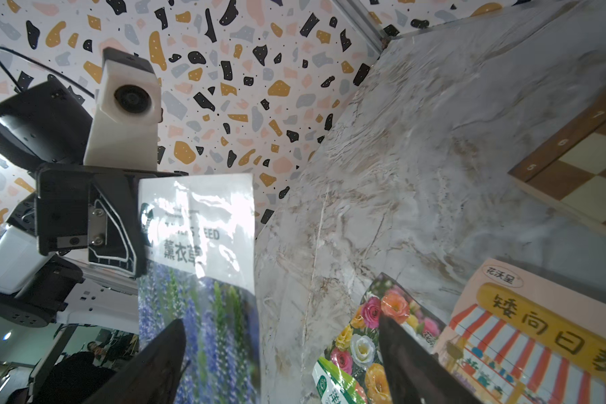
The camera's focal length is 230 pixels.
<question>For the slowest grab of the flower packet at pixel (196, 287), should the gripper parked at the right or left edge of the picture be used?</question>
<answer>Right</answer>
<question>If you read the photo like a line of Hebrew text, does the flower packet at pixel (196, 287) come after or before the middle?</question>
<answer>After</answer>
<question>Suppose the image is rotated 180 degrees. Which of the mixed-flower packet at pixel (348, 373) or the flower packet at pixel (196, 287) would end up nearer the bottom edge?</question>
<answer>The flower packet</answer>
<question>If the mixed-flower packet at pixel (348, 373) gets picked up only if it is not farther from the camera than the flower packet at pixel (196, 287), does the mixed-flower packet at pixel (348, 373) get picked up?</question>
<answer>No</answer>
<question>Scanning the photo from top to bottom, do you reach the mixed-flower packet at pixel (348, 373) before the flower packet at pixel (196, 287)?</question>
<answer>No</answer>
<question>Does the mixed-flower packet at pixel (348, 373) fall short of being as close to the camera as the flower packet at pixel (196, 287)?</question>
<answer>Yes</answer>
